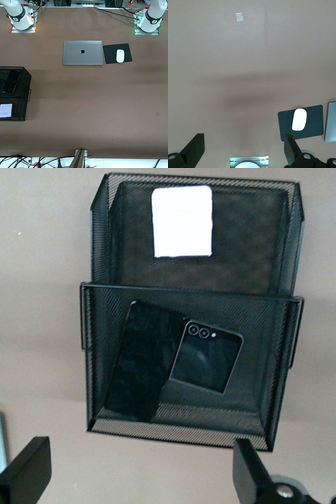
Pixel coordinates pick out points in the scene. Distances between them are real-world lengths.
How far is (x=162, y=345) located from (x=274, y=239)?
0.240 m

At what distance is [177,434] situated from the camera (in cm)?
42.2

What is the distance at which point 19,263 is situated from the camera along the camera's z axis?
0.523m

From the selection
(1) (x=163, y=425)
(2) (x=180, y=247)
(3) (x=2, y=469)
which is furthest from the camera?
(3) (x=2, y=469)

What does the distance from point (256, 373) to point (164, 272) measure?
225 mm

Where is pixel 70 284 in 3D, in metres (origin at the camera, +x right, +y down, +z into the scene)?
(-0.162, -0.085, 0.525)

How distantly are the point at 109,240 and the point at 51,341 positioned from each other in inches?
8.94

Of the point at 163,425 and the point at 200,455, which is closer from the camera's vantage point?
the point at 163,425

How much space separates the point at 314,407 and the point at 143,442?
1.023 ft

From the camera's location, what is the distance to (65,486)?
648 millimetres

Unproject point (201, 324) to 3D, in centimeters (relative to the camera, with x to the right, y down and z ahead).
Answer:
(4.0, -1.4, 38.4)

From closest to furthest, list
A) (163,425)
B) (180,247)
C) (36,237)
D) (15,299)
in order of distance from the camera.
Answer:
(180,247) < (163,425) < (36,237) < (15,299)

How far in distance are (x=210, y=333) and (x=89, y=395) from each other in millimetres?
179

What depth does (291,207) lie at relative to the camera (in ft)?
1.333

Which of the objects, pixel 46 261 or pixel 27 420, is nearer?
pixel 46 261

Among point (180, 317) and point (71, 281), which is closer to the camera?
point (180, 317)

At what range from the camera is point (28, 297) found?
1.767 feet

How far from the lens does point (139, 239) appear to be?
1.616 feet

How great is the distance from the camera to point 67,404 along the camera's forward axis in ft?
1.942

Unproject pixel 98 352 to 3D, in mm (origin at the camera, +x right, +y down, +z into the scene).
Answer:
(-96, 23, 433)

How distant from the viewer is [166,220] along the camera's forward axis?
1.309 feet

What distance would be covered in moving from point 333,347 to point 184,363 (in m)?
0.271

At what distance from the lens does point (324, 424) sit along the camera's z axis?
550mm
